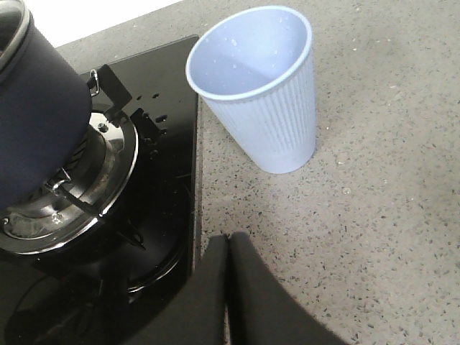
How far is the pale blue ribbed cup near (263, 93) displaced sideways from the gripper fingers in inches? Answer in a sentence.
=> It's 0.7 in to the right.
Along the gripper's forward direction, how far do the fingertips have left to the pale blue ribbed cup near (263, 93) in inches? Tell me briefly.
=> Something like 4.2 in.
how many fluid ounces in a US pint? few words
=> 16 fluid ounces
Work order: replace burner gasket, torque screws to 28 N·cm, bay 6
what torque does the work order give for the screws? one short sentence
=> The screws should be torqued to 28 N·cm.
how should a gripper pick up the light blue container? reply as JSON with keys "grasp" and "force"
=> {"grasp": "pinch the rim, one finger inside and one outside", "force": "light, so the wall doesn't flex"}
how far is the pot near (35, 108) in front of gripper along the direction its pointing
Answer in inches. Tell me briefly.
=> About 6.0 in.
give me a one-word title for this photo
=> Countertop
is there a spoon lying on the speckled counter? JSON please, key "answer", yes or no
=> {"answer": "no"}
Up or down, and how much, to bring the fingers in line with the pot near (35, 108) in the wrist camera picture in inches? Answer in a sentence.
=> Moving 0.8 in up aligns it.
